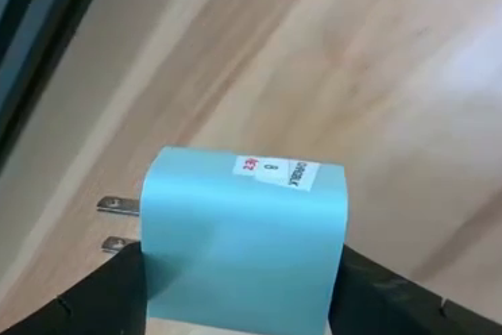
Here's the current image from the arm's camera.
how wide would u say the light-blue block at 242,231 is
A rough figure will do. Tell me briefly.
The true width of the light-blue block at 242,231 is 4 cm.
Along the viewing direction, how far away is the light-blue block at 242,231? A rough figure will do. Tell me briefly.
The depth of the light-blue block at 242,231 is 9 cm.
